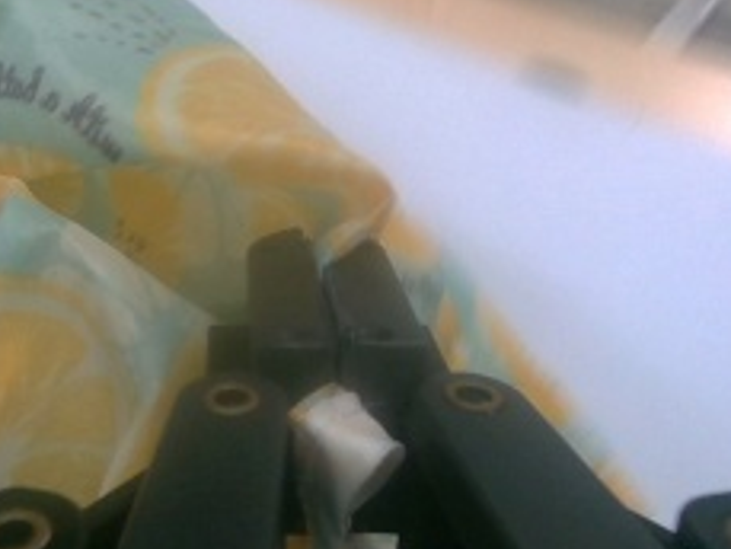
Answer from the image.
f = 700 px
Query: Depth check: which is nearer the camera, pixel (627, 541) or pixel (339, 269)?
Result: pixel (627, 541)
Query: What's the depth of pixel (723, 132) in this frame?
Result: approximately 364 mm
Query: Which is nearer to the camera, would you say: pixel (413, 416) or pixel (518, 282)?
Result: pixel (413, 416)
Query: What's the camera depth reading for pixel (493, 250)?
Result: approximately 298 mm
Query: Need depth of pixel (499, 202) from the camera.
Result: approximately 315 mm
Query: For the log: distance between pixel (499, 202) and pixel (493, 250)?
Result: approximately 28 mm
